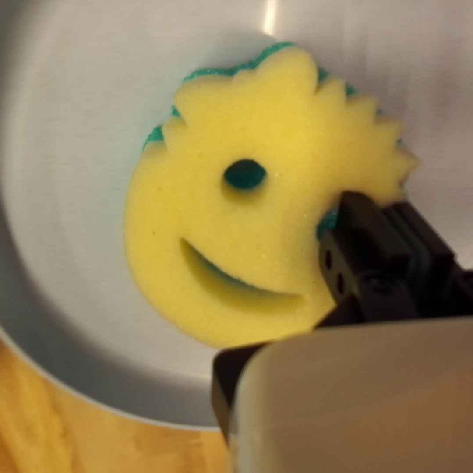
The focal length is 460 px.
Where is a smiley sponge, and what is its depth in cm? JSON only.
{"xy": [275, 140], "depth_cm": 14.4}
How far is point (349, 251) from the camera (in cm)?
13.2
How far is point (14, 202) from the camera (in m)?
0.181
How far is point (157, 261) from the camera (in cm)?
16.2
